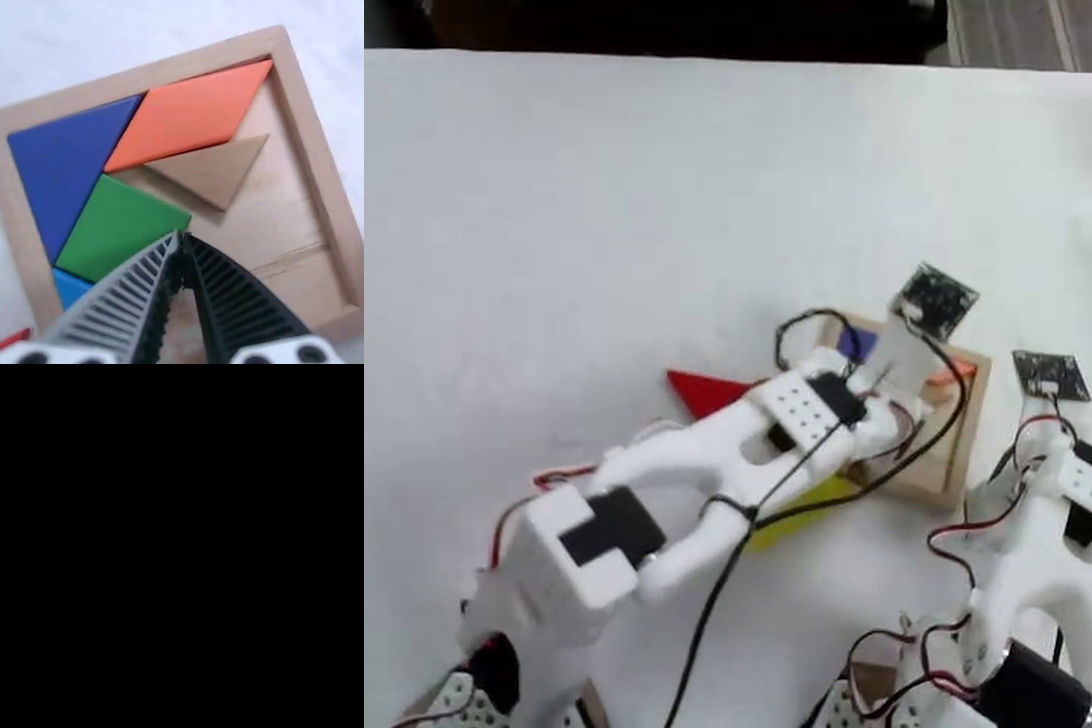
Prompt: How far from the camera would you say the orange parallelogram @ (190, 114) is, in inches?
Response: 5.4 inches

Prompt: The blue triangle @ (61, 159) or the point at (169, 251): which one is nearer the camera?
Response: the point at (169, 251)

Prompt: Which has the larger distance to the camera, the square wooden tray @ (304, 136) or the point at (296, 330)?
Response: the square wooden tray @ (304, 136)

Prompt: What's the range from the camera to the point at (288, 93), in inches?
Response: 5.6 inches

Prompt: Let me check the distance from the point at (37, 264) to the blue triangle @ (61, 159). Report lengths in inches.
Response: 1.6 inches

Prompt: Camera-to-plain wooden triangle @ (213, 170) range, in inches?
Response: 5.4 inches

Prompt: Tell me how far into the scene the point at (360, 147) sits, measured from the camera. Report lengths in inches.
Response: 5.7 inches

